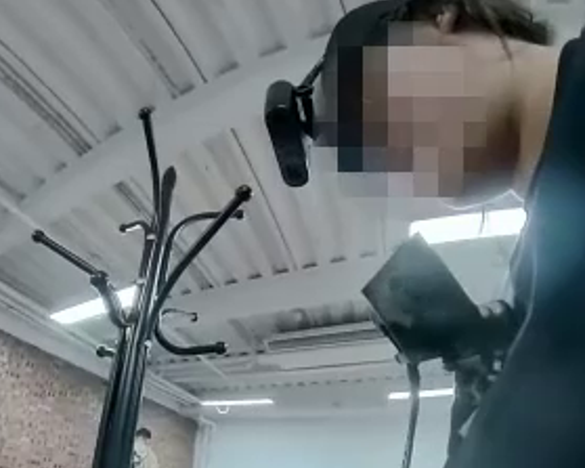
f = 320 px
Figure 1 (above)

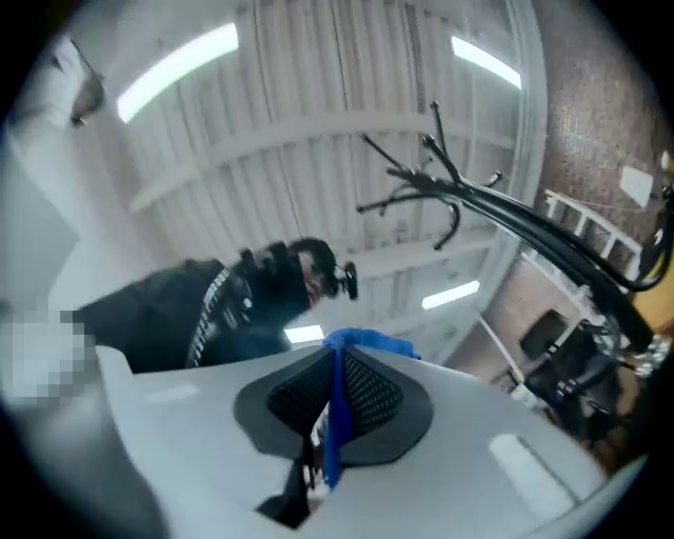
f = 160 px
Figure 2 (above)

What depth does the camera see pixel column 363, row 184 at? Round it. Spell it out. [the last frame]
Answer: Six feet.
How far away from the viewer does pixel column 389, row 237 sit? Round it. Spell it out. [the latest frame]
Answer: Seven feet.
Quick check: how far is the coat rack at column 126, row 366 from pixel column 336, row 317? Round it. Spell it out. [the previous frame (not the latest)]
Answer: Eleven feet.
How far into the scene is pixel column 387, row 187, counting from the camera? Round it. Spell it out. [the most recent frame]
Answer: Six feet.
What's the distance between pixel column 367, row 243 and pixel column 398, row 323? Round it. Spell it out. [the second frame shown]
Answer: Seven feet.
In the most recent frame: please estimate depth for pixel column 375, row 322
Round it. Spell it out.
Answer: Eleven feet.
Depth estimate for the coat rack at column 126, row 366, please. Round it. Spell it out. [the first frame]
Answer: One foot.
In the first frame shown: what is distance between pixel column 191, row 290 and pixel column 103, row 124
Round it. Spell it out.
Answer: Six feet.
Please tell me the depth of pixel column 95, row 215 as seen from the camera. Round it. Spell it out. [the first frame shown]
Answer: Seven feet.
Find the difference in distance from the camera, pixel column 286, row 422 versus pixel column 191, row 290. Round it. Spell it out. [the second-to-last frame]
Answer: Five feet.
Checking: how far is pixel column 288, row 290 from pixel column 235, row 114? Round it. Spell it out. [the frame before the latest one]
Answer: Five feet.
